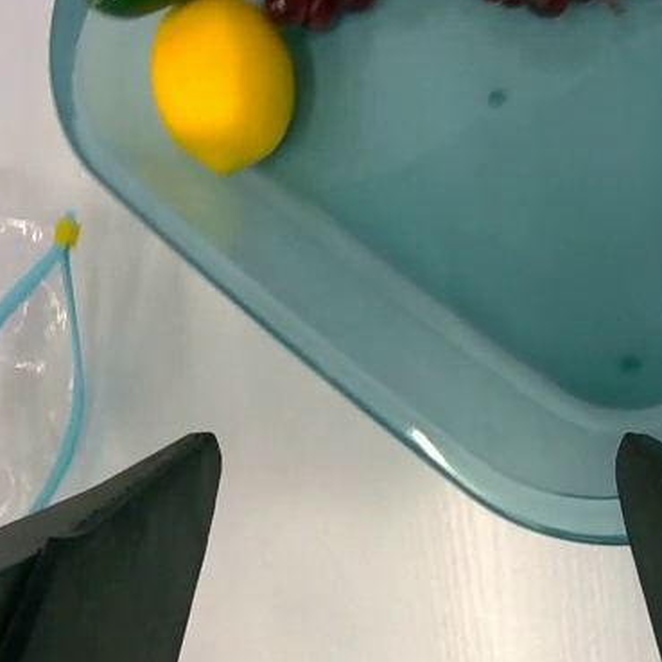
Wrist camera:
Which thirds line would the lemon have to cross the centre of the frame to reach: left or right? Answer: Right.
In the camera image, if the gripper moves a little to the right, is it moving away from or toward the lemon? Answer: Away from.
